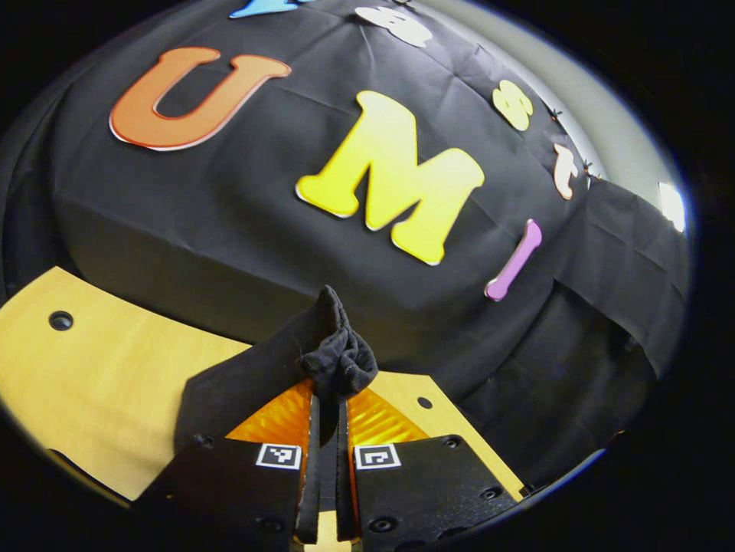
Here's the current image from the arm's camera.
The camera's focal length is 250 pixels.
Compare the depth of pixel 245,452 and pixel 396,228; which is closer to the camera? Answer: Pixel 245,452 is closer to the camera.
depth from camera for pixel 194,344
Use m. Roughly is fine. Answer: Around 0.36 m.
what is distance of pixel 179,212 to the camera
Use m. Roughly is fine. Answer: Somewhere near 0.30 m.
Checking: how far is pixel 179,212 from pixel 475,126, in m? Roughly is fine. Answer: Around 0.68 m.
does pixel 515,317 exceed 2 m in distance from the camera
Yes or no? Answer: no
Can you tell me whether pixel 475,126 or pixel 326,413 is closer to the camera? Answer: Pixel 326,413 is nearer.
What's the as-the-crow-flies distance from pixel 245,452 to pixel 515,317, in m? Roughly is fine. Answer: It's about 0.99 m.
